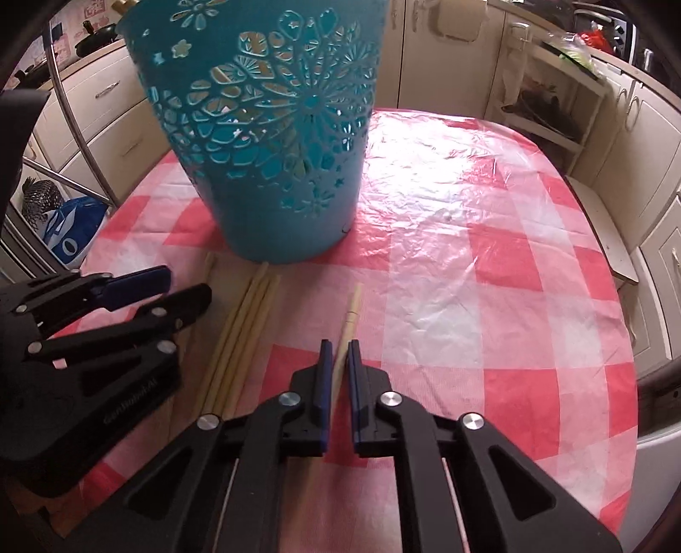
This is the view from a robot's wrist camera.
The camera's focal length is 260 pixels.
Query: The tall teal cut-out holder at pixel 273,141 — depth?
Result: 8.3 cm
Query: State how much farther from the camera the single chopstick at pixel 351,311 is than pixel 208,438.
Result: 8.0 cm
